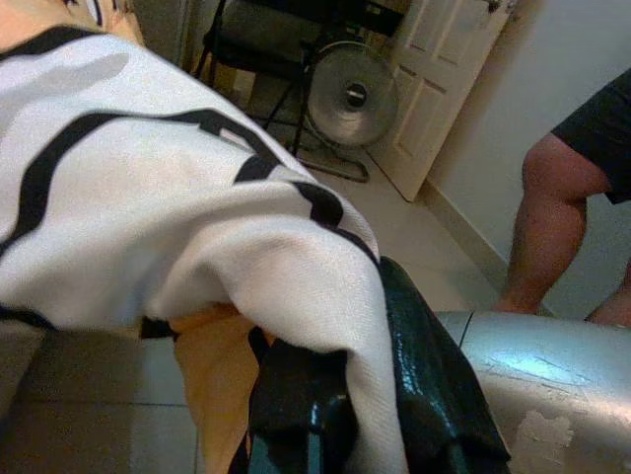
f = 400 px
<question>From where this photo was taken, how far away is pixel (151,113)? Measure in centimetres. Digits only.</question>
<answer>9.7</answer>
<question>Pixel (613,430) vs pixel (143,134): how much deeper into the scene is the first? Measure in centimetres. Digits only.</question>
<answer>7.8</answer>
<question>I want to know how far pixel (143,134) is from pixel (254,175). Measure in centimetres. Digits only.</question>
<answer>3.1</answer>
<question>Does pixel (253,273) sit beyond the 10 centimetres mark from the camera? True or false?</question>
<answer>false</answer>
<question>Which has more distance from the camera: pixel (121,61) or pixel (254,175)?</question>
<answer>pixel (121,61)</answer>
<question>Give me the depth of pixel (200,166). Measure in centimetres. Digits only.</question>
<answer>7.9</answer>
